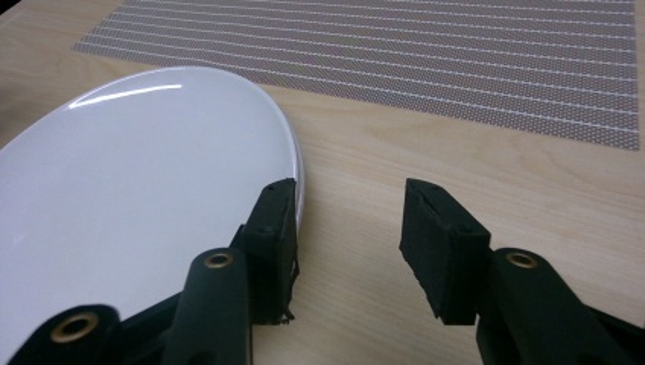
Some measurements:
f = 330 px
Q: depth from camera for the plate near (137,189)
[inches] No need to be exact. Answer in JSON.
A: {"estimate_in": 8}
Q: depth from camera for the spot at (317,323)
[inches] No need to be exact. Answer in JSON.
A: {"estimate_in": 6}
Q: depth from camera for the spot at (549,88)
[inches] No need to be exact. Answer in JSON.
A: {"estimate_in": 8}
